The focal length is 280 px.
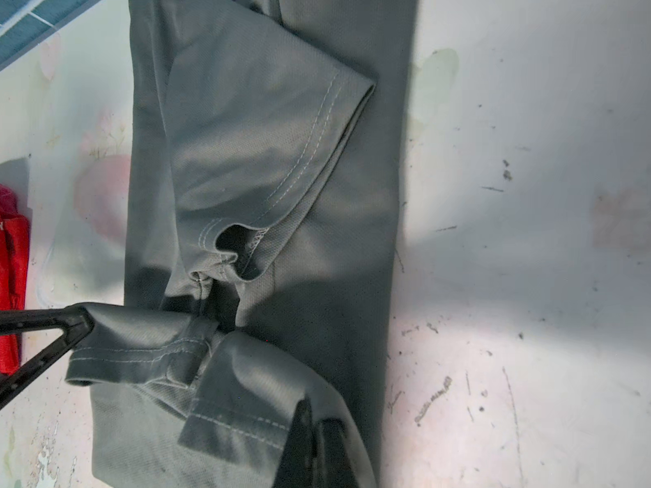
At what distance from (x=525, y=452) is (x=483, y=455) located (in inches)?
0.66

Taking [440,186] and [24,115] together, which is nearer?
[440,186]

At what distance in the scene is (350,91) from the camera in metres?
0.144

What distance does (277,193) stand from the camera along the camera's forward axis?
15.2 centimetres

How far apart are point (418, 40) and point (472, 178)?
0.073 m

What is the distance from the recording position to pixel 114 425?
198mm

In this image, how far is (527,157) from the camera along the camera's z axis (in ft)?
0.416

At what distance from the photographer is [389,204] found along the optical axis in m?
0.145

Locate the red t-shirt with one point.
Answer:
(2, 271)

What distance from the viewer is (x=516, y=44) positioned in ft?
0.430

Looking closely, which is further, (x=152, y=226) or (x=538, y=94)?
(x=152, y=226)

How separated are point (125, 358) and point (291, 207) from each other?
14.0cm

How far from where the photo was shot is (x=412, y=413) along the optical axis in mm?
138

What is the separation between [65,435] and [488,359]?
1.296 ft

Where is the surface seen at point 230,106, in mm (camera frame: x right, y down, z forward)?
(-57, -77, 164)

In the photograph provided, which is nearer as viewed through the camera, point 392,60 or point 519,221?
point 519,221

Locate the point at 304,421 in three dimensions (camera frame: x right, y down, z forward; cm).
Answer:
(-0.6, 4.8, 7.9)

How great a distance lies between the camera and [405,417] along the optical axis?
139 mm
